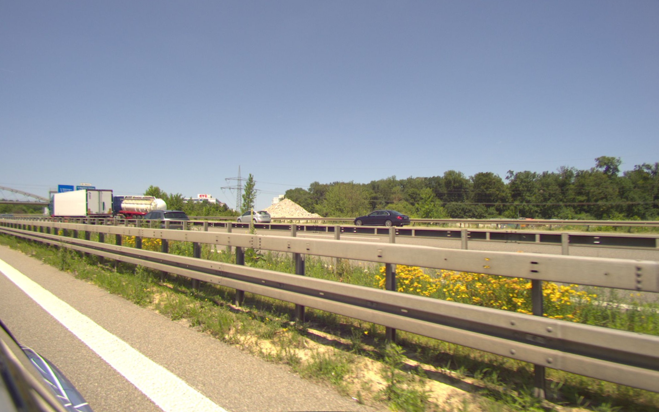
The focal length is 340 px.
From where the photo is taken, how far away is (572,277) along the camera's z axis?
2355 mm

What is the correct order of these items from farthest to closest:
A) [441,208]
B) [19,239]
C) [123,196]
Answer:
[441,208], [123,196], [19,239]

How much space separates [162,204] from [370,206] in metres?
44.9

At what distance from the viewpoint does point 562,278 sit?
236 cm

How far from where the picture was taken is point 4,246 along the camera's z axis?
15457 millimetres

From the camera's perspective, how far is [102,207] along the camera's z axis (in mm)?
36975

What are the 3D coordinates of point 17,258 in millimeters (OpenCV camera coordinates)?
(-9946, 1697, 11107)

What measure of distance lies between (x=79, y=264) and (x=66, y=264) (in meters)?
0.65

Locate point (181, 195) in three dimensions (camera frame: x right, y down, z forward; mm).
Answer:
(-31994, -2070, 76598)

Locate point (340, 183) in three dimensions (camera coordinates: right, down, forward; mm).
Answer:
(3265, -4287, 70949)

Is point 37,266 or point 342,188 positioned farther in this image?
point 342,188

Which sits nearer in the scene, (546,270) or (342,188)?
(546,270)

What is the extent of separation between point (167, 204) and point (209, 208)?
95.8ft

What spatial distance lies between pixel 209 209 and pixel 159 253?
5746 cm

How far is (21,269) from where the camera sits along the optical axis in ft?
29.5

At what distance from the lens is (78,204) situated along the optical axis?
3928 centimetres

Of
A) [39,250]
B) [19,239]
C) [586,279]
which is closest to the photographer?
[586,279]

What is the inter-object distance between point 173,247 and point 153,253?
1.66m

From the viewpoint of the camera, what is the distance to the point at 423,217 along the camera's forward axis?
25.9 meters

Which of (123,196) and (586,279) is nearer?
(586,279)

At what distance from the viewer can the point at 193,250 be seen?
10.2 meters

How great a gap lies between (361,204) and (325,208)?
897cm

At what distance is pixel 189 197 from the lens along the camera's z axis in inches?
2839
